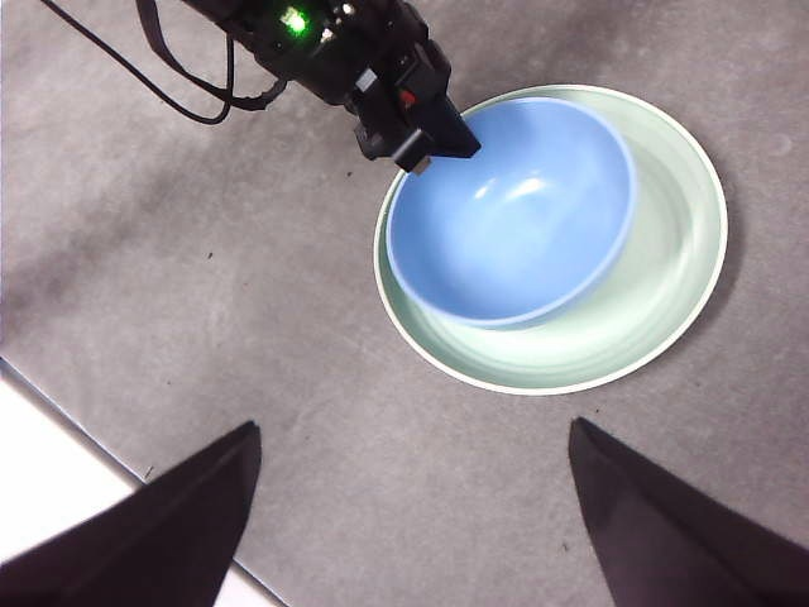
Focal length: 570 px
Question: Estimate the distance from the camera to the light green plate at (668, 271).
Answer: Around 323mm

